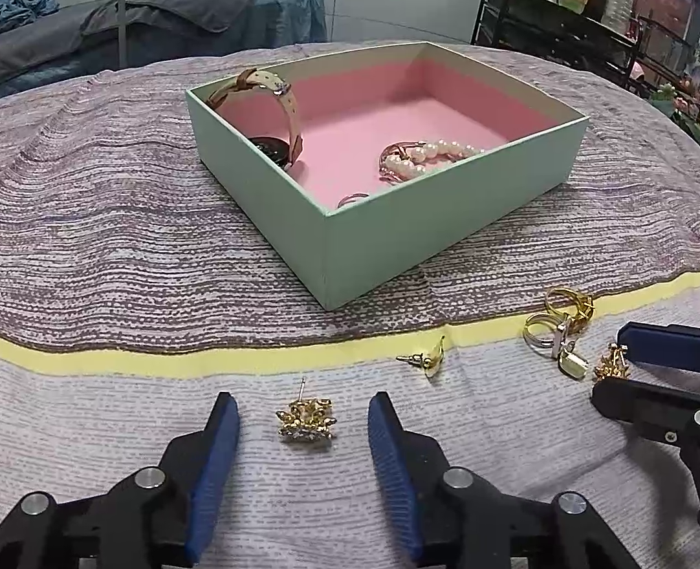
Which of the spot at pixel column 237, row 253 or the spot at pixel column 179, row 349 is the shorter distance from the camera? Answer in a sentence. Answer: Of the spot at pixel column 237, row 253 and the spot at pixel column 179, row 349, the camera is closer to the spot at pixel column 179, row 349.
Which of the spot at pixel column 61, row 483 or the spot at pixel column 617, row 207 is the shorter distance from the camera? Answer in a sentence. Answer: Of the spot at pixel column 61, row 483 and the spot at pixel column 617, row 207, the camera is closer to the spot at pixel column 61, row 483.
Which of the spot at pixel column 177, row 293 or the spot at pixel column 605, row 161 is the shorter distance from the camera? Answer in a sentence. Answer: Of the spot at pixel column 177, row 293 and the spot at pixel column 605, row 161, the camera is closer to the spot at pixel column 177, row 293.
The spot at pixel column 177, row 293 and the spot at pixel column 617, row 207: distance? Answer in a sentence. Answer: The spot at pixel column 617, row 207 lies at a distance from the spot at pixel column 177, row 293 of about 27.6 cm.
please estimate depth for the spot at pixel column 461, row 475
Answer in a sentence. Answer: In camera coordinates, the spot at pixel column 461, row 475 has a depth of 7.7 cm.
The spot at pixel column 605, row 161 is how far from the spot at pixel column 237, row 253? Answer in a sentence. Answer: The actual distance between the spot at pixel column 237, row 253 and the spot at pixel column 605, row 161 is close to 29.3 cm.
